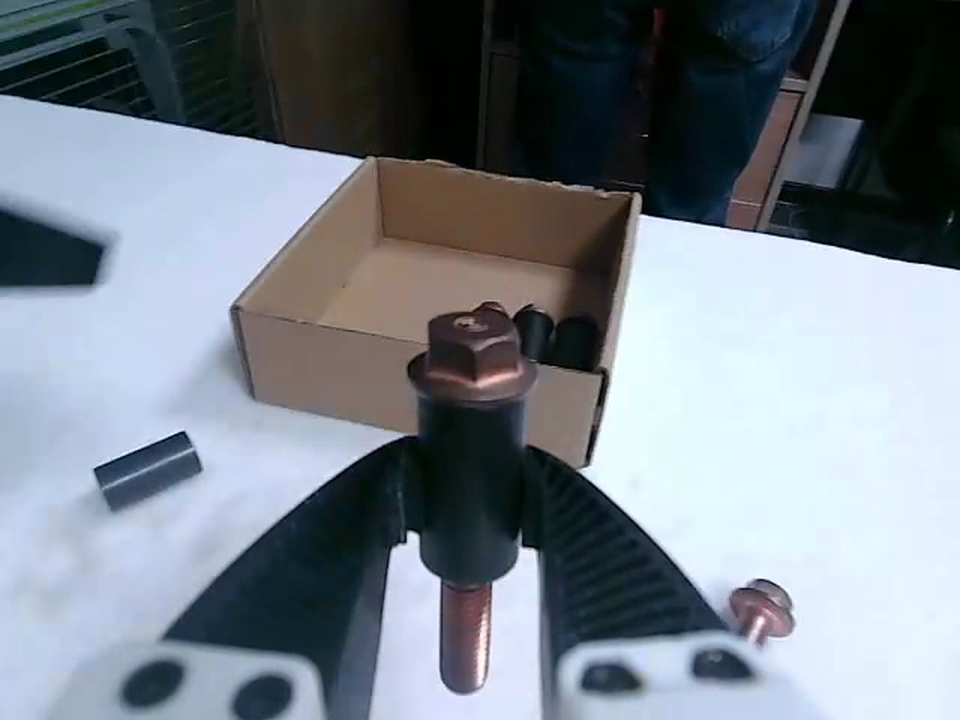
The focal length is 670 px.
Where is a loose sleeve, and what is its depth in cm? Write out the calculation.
Position in the image: (149, 468)
Edges: (139, 448), (158, 492)
Apparent span = √((158 - 139)² + (492 - 448)²) = 48 px
Physical span ≈ 1.8 cm
Distance from the camera = focal length × physical span / apparent span = 670 × 1.8 / 48 = 25.1 cm
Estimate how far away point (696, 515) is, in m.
0.265
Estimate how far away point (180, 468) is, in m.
0.256
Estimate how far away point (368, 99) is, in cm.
139.7
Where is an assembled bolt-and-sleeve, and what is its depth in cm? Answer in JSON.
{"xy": [476, 360], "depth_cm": 11.2}
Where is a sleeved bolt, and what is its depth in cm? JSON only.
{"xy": [470, 435], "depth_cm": 11.5}
